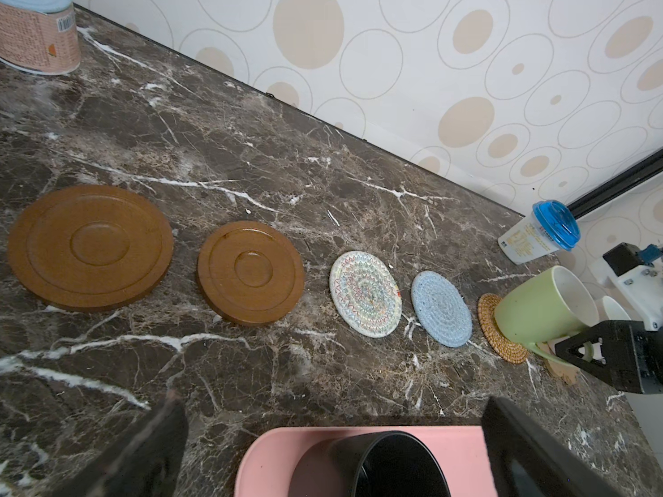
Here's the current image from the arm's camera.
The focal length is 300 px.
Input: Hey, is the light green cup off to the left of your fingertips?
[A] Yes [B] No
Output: B
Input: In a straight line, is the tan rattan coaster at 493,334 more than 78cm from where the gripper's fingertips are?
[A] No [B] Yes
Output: A
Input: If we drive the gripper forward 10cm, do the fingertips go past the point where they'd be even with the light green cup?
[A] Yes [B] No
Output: B
